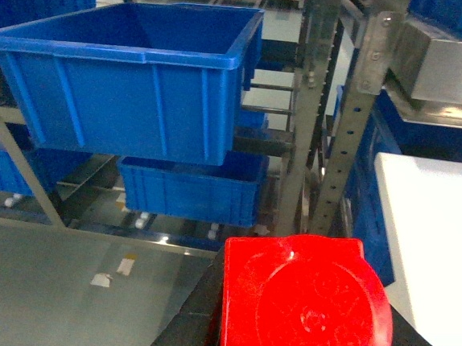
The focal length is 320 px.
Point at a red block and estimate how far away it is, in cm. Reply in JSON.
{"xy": [304, 307], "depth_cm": 6.4}
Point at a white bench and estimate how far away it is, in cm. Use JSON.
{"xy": [446, 235], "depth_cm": 39.3}
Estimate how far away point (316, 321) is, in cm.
6.4
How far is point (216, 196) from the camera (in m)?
0.968
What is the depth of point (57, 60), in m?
0.429
